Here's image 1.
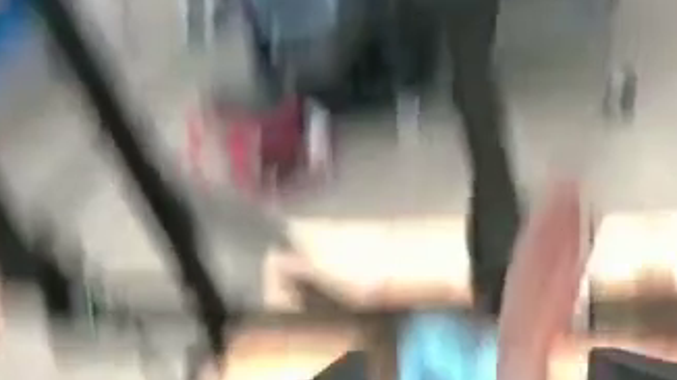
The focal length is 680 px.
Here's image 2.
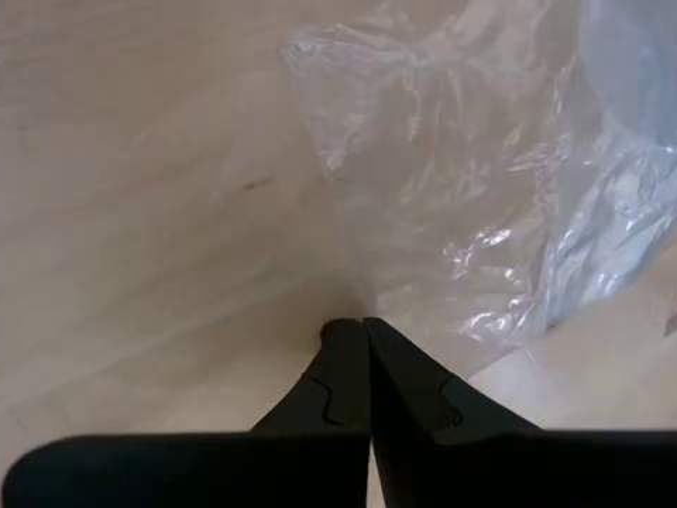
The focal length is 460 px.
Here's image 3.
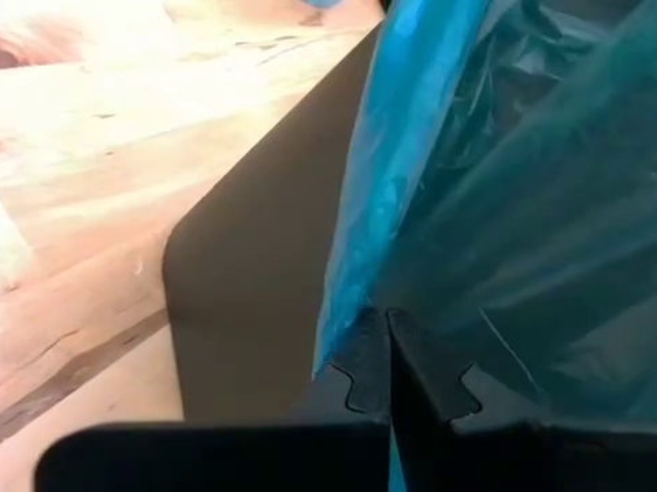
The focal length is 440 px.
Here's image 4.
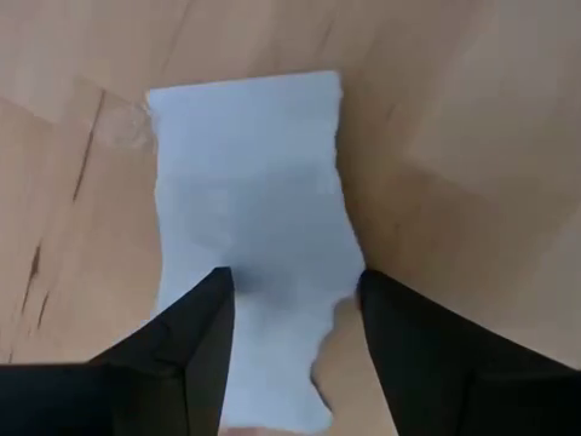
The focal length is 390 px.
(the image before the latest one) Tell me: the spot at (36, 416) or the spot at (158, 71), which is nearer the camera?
The spot at (36, 416).
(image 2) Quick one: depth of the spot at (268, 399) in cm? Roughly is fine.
About 11 cm.
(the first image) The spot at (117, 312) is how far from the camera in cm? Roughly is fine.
About 96 cm.
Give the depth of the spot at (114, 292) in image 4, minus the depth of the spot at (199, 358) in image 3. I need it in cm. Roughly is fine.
-9 cm.
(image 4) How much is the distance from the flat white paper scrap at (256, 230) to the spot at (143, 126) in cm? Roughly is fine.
About 4 cm.
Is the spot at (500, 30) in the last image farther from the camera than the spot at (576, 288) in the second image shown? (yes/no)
No.
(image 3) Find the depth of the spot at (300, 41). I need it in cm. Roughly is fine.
About 38 cm.
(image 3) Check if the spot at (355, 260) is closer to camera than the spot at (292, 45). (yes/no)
Yes.
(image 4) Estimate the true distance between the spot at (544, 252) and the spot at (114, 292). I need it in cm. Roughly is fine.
About 12 cm.
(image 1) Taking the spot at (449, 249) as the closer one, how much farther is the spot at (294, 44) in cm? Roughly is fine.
About 192 cm.
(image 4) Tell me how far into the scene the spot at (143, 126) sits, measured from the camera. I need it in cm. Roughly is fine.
About 10 cm.
